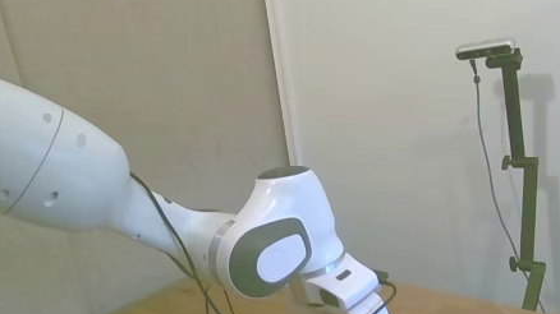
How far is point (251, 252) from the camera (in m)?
0.554
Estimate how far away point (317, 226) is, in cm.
62.3
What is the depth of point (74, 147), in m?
0.427
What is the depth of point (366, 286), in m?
0.623
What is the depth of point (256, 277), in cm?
55.8
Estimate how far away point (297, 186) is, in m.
0.607
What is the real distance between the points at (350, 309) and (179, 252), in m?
0.226
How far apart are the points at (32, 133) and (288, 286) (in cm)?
42.0
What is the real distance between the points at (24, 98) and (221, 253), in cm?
24.8
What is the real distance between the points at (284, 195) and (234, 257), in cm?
9.7
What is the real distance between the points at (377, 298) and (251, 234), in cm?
18.6
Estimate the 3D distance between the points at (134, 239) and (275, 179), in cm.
18.0
